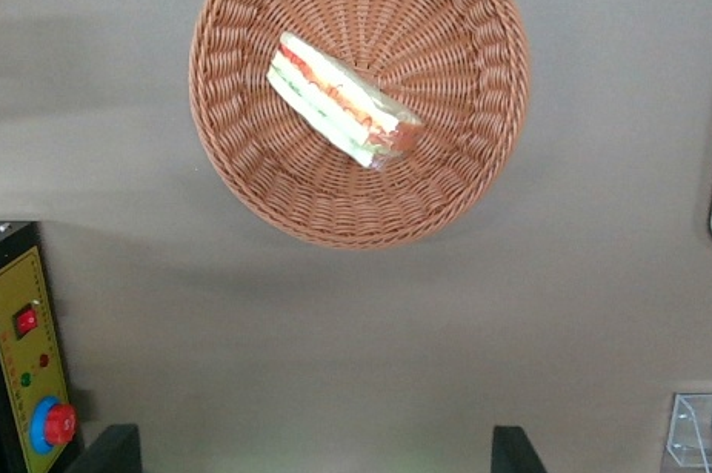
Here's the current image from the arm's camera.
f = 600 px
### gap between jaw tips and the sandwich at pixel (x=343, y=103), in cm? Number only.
35.0

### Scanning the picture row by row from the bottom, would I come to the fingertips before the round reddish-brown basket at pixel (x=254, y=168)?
yes

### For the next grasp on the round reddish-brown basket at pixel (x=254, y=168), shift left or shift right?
left

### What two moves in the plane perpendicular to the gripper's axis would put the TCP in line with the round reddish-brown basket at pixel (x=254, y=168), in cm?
left by 9.0, up by 5.7

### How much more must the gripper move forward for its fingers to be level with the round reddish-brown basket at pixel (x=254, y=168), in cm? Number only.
41.4

